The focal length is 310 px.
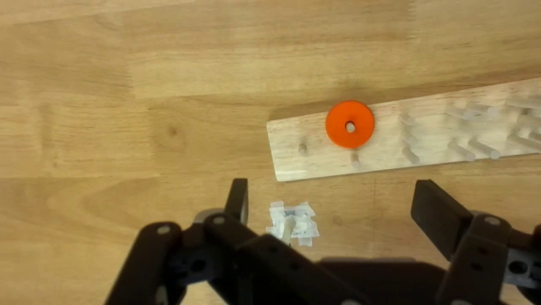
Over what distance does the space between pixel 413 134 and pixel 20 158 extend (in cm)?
39.4

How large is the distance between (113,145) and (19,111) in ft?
0.361

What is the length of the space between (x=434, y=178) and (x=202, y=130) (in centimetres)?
20.6

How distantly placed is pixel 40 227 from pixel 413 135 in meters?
0.403

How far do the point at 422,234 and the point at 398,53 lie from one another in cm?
15.4

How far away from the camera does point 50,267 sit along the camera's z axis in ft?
1.195

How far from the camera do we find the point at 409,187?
0.264 metres

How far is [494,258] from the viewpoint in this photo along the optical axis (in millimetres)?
88

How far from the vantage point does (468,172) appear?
0.252 m

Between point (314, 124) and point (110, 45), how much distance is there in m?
0.202

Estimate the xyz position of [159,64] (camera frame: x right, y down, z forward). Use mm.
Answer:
(-102, -81, 281)

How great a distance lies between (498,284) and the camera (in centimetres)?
7.7

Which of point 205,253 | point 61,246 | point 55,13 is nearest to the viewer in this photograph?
point 205,253

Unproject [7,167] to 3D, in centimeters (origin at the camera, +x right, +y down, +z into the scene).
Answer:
(-29.2, 1.5, 34.3)

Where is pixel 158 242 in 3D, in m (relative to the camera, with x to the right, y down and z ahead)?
(-0.037, 0.029, 0.100)

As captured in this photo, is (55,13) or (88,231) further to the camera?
(88,231)

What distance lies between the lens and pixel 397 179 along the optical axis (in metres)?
0.264

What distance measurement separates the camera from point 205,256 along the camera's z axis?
11.3 cm

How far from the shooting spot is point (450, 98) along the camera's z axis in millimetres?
232

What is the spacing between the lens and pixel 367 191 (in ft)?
0.891

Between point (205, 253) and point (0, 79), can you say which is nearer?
point (205, 253)

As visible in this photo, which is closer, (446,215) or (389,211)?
(446,215)

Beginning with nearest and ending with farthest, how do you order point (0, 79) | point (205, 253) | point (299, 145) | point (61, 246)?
point (205, 253), point (299, 145), point (0, 79), point (61, 246)
